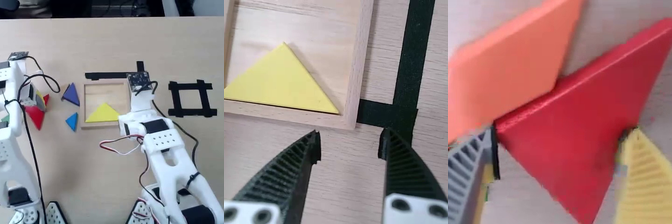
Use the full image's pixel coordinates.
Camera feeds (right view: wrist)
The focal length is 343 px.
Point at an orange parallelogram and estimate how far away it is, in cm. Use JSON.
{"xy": [508, 74], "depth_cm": 10.7}
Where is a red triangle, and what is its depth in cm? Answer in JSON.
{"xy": [583, 130], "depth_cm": 11.7}
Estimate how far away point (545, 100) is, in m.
0.11
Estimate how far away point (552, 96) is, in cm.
11.0
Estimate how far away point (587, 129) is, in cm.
11.7
